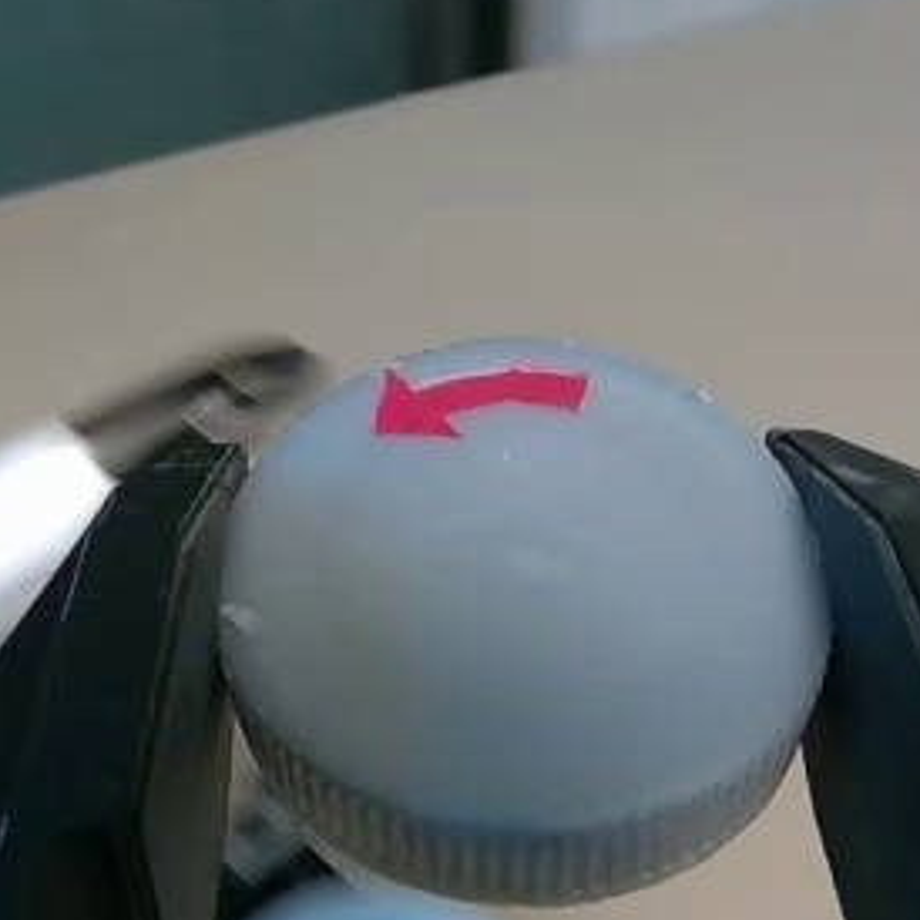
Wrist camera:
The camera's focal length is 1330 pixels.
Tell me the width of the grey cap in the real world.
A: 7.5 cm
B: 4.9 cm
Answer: B
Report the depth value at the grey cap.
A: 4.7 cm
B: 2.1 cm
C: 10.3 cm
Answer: C
